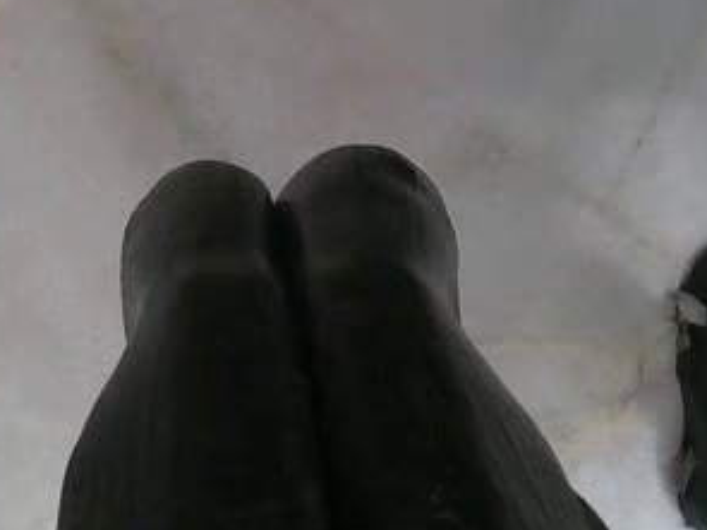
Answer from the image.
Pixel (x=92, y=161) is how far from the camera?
59.4 cm.
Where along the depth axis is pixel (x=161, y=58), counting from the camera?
58.9 cm.
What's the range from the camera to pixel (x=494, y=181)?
61.0 cm.
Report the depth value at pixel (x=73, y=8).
58.6 cm.
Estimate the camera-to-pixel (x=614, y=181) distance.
61.6 cm.
